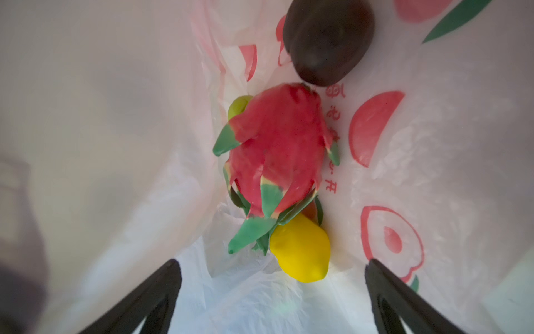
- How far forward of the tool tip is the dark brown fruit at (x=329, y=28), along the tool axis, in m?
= 0.081
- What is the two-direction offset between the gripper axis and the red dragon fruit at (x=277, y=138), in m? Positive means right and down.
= (0.005, -0.040)
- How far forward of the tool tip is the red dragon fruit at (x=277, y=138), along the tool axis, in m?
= 0.076
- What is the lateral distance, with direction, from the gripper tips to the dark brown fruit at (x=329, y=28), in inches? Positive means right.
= 1.4
